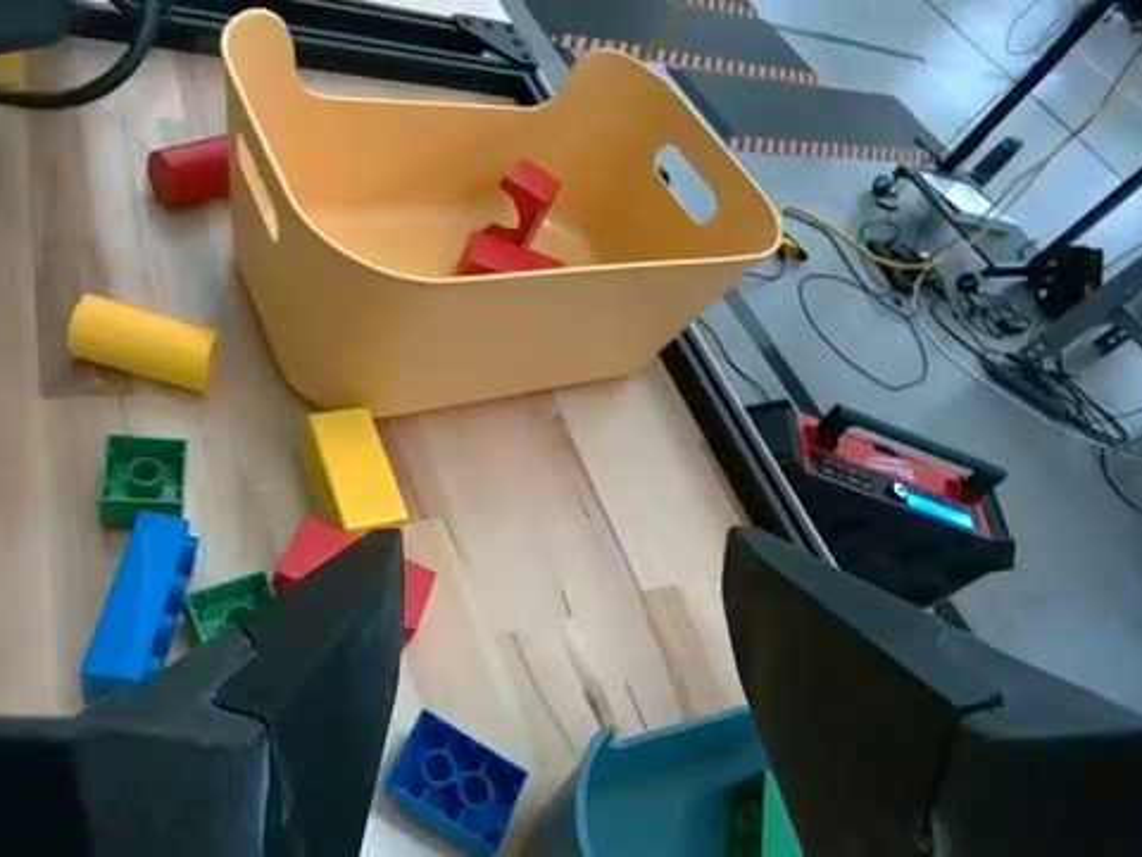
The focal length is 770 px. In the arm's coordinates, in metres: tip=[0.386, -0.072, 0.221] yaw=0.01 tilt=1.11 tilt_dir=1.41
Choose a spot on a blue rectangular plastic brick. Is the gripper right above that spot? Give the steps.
Blue rectangular plastic brick: pixel (124, 653)
Where the gripper would land: below the picture
Offset right in the picture ≈ -0.074 m
Offset up in the picture ≈ 0.055 m
Picture right, in the arm's axes = (cos(yaw), sin(yaw)) = (cos(0.01), sin(0.01)) = (1.000, 0.010)
Picture up, in the arm's axes = (-sin(yaw), cos(yaw)) = (-0.010, 1.000)
Move = offset right · picture right + offset up · picture up = -0.074 · (1.000, 0.010) + 0.055 · (-0.010, 1.000) = (-0.075, 0.054) m
Goal = tip + move = (0.386, -0.072) + (-0.075, 0.054) = (0.311, -0.018) m
Distance to move = √((-0.075)² + 0.054²) = 0.092 m
Lined up (within 0.02 m)? 0.092 ≥ 0.02, so no
